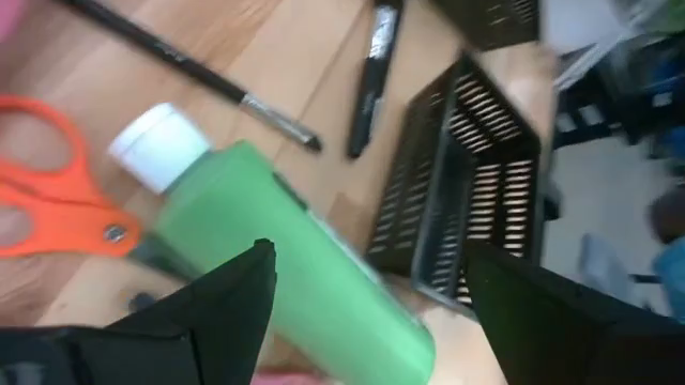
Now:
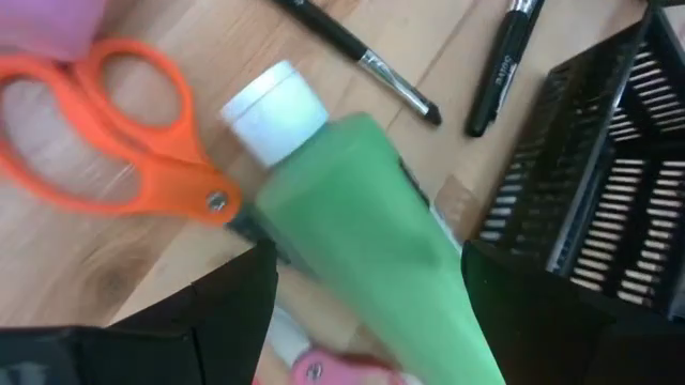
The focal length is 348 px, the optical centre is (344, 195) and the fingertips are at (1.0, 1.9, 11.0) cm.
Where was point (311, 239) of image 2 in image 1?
[206, 246]
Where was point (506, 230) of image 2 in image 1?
[391, 231]
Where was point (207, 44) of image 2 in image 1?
[96, 98]
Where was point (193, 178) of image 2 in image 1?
[87, 214]
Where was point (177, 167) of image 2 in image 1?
[70, 206]
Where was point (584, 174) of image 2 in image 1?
[434, 174]
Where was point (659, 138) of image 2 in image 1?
[502, 146]
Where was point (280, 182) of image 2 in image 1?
[170, 204]
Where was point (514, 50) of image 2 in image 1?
[375, 88]
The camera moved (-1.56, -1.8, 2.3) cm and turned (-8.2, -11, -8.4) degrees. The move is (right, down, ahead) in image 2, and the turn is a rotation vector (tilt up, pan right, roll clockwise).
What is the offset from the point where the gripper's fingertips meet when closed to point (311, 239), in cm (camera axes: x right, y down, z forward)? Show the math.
Match in image 1: (206, 246)
Lens distortion: small
With the camera's turn undone = (206, 246) rotated by (8.2, 11, 8.4) degrees = (277, 180)
Parallax in y = 180 − 239 = -59 px
Pixels from centre = 180 − 195 = -15 px
Depth = (focal length × move down − pixels from centre × move ahead) / parallax = (348 × (-1.8) − (-15) × 2.3) / (-59) = (-626.4 − (-34.5)) / (-59) = -591.9 / (-59) = 10.0 cm
Right of the camera = (x − centre x) × depth / focal length = (311 − 344) × 10.0 / 348 = -0.9 cm
Down from the camera = (y − centre y) × depth / focal length = (239 − 195) × 10.0 / 348 = 1.3 cm
Offset = (right, down, depth) − fingertips = (-0.9, 1.3, 10.0) − (1.0, 1.9, 11.0) = (-1.9, -0.6, -1.0) cm
If I closed now, would that point be between the fingertips? yes
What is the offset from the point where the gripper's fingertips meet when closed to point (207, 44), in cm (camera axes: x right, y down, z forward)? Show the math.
Match in image 1: (96, 98)
Lens distortion: small
With the camera's turn undone = (96, 98) rotated by (8.2, 11, 8.4) degrees = (194, 26)
Parallax in y = 26 − 44 = -18 px
Pixels from centre = 26 − 195 = -169 px
Depth = (focal length × move down − pixels from centre × move ahead) / parallax = (348 × (-1.8) − (-169) × 2.3) / (-18) = (-626.4 − (-388.7)) / (-18) = -237.7 / (-18) = 13.2 cm
Right of the camera = (x − centre x) × depth / focal length = (207 − 344) × 13.2 / 348 = -5.2 cm
Down from the camera = (y − centre y) × depth / focal length = (44 − 195) × 13.2 / 348 = -5.7 cm
Offset = (right, down, depth) − fingertips = (-5.2, -5.7, 13.2) − (1.0, 1.9, 11.0) = (-6.2, -7.6, 2.2) cm
If I closed now, would that point be between the fingertips? no
